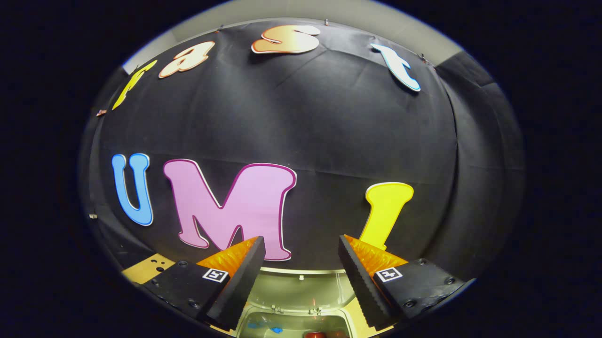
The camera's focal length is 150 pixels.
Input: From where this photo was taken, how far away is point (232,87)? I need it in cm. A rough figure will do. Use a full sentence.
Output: The distance between the lens and point (232,87) is 27 centimeters.
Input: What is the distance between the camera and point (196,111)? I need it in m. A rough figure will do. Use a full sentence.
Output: Point (196,111) appears at a camera distance of 0.27 meters.
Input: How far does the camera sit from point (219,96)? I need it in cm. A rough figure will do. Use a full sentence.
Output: Looking through the camera, point (219,96) is about 27 centimeters away.
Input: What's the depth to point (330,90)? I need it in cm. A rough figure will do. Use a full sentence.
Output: The range from the camera to point (330,90) is 29 centimeters.
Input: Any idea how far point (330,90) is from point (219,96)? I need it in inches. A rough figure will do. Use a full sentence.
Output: The vector from point (330,90) to point (219,96) has a length of 10 inches.
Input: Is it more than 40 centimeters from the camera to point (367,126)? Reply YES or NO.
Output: NO.
